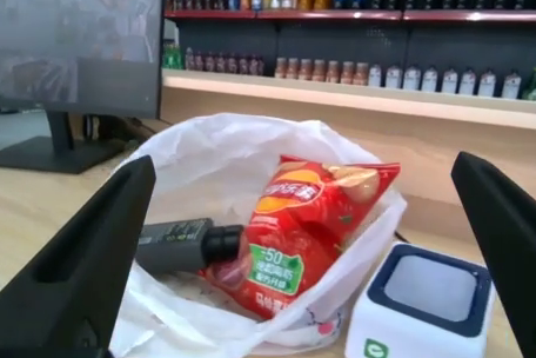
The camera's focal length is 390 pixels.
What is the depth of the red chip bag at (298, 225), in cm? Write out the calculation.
Actual size: about 17.3 cm
Endpoints: (242, 305), (341, 165)
Size in pixels = sqrt((341 - 242)^2 + (305 - 165)^2) = 171 px
Distance from the camera = focal length * actual size / size in pixels = 390 * 17.3 / 171 = 39.5 cm
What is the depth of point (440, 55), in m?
1.789
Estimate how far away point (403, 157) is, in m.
0.633
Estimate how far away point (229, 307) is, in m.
0.369
